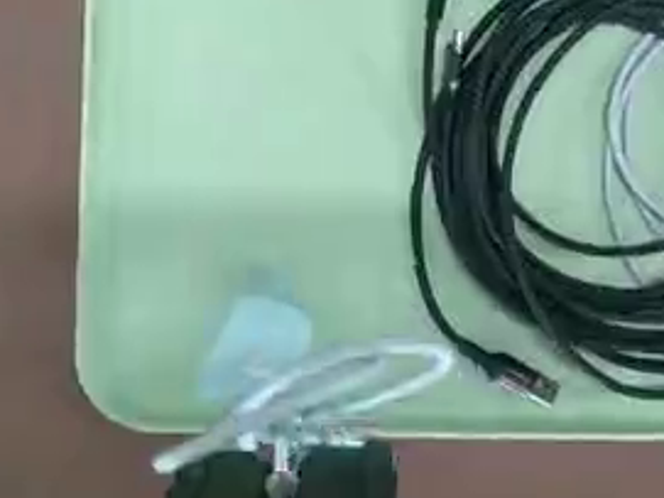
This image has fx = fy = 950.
**Depth of the surface at (x=113, y=202) from the viewer?**
16.3 inches

**Depth estimate for the surface at (x=623, y=224), please.**
17.1 inches

**What distance is the surface at (x=635, y=57) from the camera at?**
16.6 inches

**What's the camera's distance to the surface at (x=439, y=20)?**
16.3 inches

**Work out how far the surface at (x=126, y=99) is from the camera's viewpoint.**
16.1 inches

